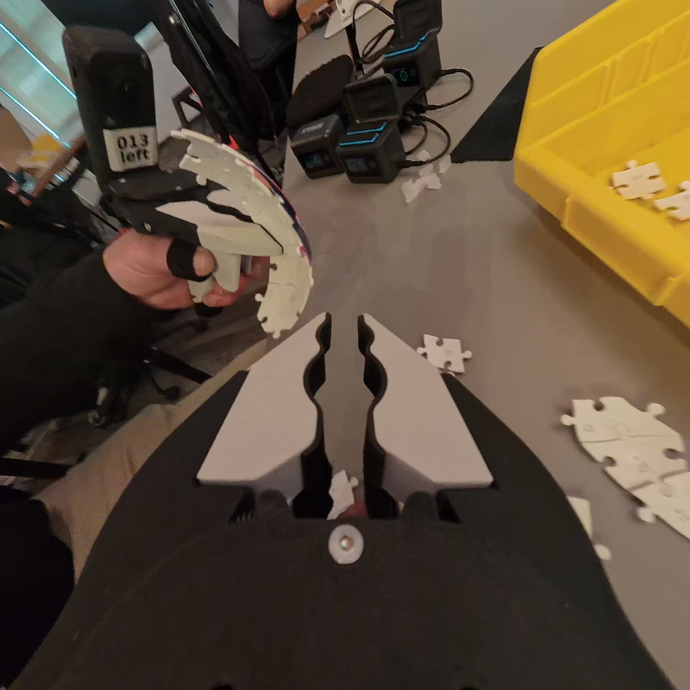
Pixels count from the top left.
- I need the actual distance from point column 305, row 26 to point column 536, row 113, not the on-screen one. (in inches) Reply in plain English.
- Measured point to point, point column 305, row 26 and point column 536, row 113 are 45.8 inches apart.
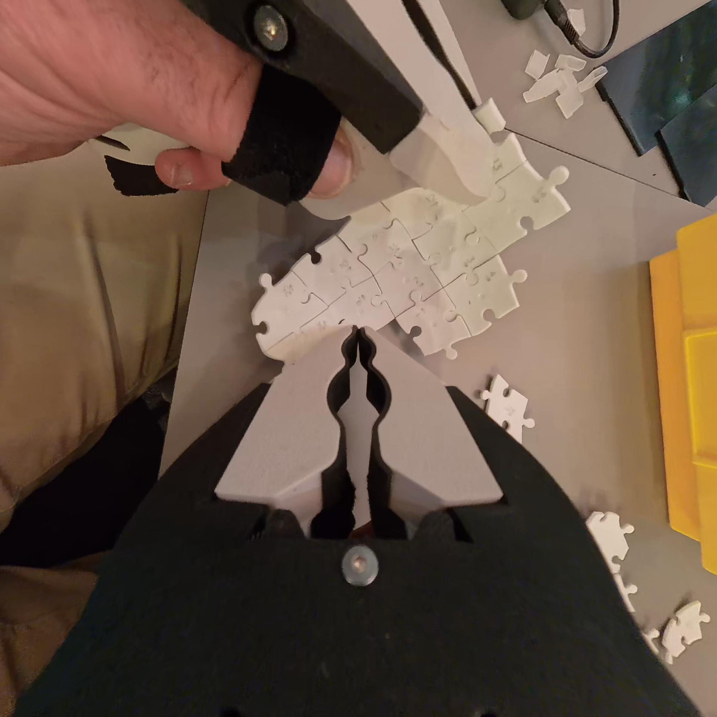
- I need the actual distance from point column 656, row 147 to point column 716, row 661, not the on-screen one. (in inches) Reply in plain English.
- Measured point to point, point column 656, row 147 and point column 716, row 661 are 15.2 inches apart.
